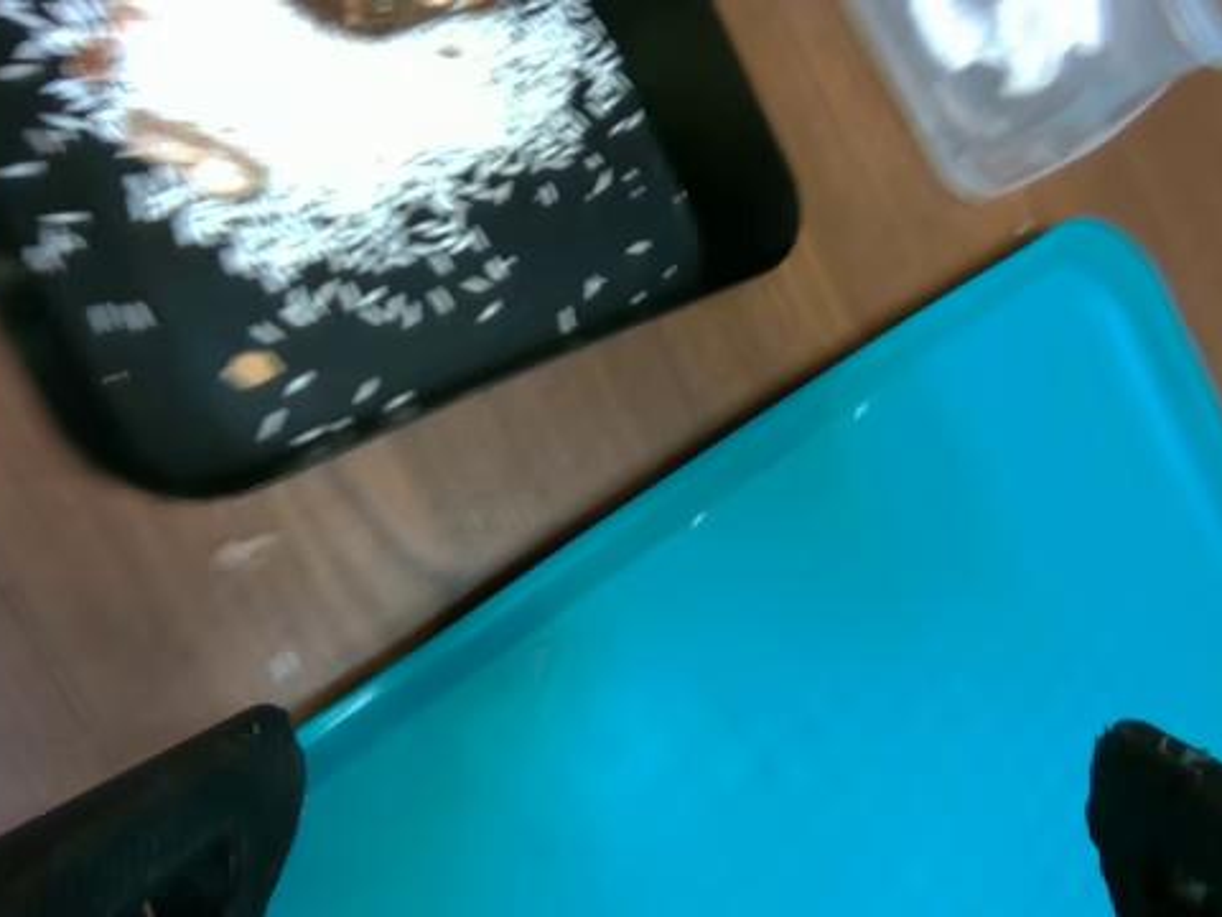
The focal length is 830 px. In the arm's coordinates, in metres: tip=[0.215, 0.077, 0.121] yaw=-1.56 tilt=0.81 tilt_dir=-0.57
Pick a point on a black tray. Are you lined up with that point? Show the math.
Black tray: at (164, 441)
Going straight down, the gripper lands at: (436, 681)
Error right in the image ≈ -0.063 m
Error up in the image ≈ 0.054 m
Image right, in the arm's axes = (cos(yaw), sin(yaw)) = (cos(-1.56), sin(-1.56)) = (0.011, -1.000)
Image up, in the arm's axes = (-sin(yaw), cos(yaw)) = (1.000, 0.011)
Move = error right × image right + error up × image up = -0.063 × (0.011, -1.000) + 0.054 × (1.000, 0.011) = (0.053, 0.064) m
New position = tip + move = (0.215, 0.077) + (0.053, 0.064) = (0.268, 0.141) m
Distance to move = √(0.053² + 0.064²) = 0.083 m
Lined up (within 0.02 m)? 0.083 ≥ 0.02, so no
